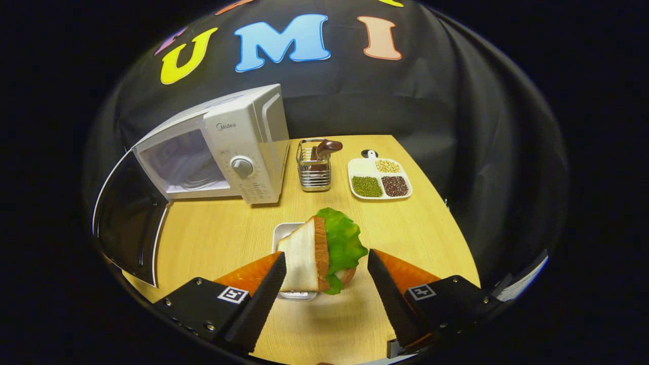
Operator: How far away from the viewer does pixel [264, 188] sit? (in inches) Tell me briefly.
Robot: Seen from the camera, pixel [264, 188] lies at a depth of 12.1 in.
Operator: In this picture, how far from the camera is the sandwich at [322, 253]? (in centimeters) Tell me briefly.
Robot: The sandwich at [322, 253] sits 15.5 cm from the camera.
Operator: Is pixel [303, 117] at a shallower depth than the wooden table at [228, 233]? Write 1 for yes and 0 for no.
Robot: 0
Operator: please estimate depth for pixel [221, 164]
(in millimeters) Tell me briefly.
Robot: The distance from the camera to pixel [221, 164] is 243 mm.
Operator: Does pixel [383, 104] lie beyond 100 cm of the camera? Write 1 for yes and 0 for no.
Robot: 0
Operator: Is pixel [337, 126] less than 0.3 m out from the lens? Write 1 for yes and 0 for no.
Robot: 0
